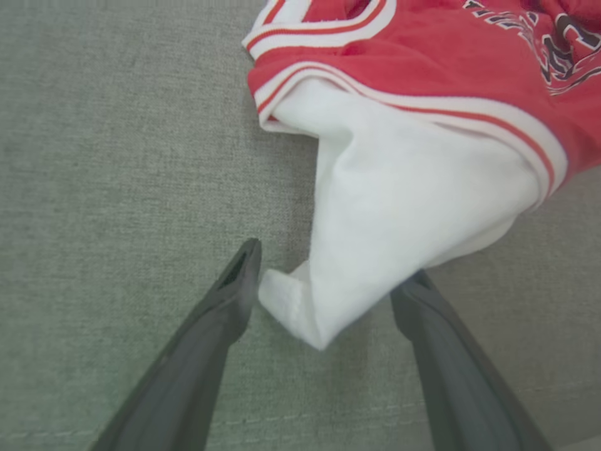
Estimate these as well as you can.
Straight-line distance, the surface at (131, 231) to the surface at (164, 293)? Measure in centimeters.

2.5

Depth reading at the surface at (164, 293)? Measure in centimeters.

10.6

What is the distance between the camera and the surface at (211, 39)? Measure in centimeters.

15.3

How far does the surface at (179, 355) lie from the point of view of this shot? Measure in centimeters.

6.6

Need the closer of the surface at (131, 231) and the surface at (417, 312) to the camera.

surface at (417, 312)

